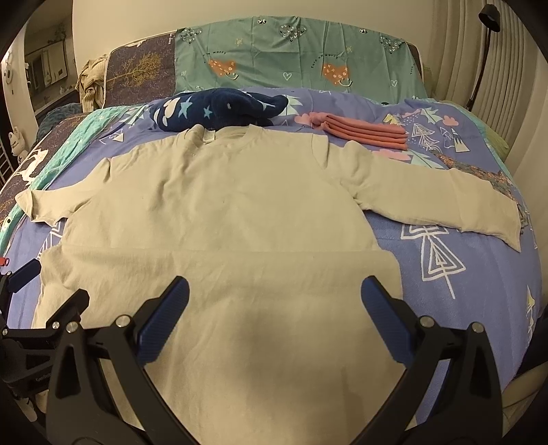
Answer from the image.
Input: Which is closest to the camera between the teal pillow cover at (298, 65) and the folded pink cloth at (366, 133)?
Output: the folded pink cloth
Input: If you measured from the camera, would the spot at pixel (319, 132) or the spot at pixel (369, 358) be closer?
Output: the spot at pixel (369, 358)
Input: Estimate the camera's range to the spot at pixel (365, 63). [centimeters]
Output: 83.4 cm
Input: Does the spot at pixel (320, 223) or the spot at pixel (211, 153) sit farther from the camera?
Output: the spot at pixel (211, 153)
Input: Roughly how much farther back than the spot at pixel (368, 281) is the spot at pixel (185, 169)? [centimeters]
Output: 20.2 cm
